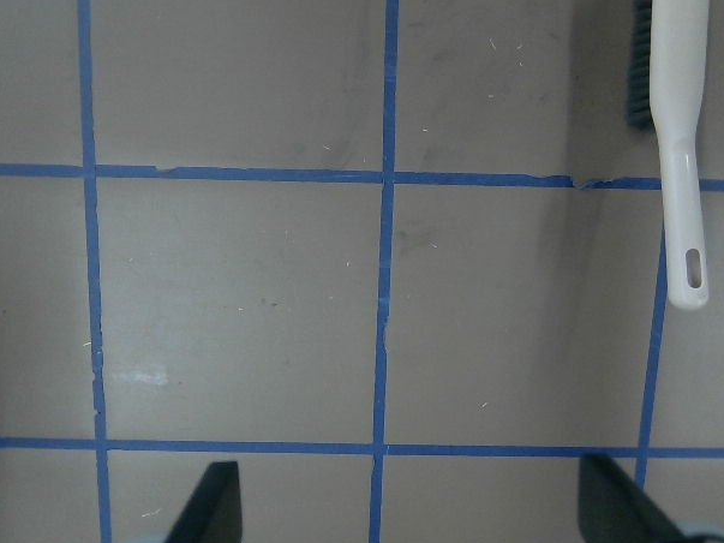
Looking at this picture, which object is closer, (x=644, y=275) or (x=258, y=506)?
(x=644, y=275)

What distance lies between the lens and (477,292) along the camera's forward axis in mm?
473

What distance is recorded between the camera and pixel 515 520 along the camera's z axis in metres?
0.51

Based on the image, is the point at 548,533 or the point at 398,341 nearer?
the point at 398,341

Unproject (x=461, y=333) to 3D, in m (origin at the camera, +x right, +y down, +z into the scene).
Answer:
(0.085, 0.053, 0.478)

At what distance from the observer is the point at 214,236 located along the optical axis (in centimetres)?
46.2

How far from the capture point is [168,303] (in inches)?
18.55

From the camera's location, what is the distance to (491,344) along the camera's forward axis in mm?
480

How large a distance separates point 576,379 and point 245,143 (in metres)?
0.35

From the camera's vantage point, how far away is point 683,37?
380 mm

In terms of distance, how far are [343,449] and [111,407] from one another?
0.678 ft

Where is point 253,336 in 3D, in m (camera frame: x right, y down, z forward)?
(-0.092, 0.056, 0.477)

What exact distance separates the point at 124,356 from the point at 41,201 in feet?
0.47

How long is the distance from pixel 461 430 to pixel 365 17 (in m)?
0.35

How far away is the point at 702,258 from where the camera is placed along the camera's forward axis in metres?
0.39

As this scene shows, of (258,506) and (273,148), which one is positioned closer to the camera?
(273,148)

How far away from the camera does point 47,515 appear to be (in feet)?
1.65

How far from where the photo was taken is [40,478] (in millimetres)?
497

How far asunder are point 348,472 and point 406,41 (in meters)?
0.37

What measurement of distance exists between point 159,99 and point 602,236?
37.9cm

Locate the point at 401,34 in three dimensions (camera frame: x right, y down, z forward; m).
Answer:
(0.031, -0.187, 0.438)
